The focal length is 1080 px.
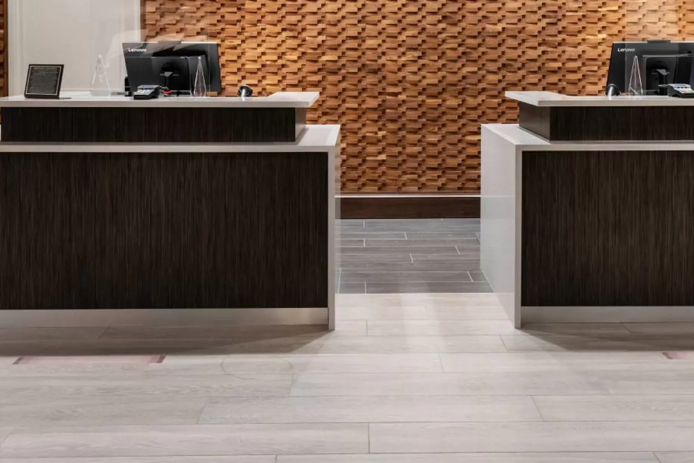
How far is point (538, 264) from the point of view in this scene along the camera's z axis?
5.08 m

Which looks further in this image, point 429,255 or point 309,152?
point 429,255

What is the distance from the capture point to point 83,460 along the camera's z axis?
333 centimetres

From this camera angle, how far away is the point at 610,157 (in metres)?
5.01

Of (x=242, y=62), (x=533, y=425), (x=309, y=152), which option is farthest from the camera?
(x=242, y=62)

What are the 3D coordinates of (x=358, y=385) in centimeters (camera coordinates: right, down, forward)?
(5, 60, 417)

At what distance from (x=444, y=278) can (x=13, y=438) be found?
336 cm

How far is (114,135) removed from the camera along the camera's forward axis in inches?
200

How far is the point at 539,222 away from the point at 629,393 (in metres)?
1.24

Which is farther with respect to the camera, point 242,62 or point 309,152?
point 242,62

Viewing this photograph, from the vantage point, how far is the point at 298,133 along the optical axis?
17.9ft

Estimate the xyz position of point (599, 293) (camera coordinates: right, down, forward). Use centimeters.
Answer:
(120, 29, 510)

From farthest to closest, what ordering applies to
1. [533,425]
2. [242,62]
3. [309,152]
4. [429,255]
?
[242,62]
[429,255]
[309,152]
[533,425]

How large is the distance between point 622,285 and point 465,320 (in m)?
0.77

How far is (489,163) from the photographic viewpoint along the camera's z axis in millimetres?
6100

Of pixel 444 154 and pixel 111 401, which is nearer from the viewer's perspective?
pixel 111 401

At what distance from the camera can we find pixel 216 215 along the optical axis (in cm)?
502

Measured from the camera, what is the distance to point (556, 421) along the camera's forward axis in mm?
3676

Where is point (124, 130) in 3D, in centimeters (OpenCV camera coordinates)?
(-105, -47, 508)

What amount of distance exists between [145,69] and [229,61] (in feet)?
10.9

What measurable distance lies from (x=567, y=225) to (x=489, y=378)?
1.12 meters

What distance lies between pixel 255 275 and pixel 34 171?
1.12 meters

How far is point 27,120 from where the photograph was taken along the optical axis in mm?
5124
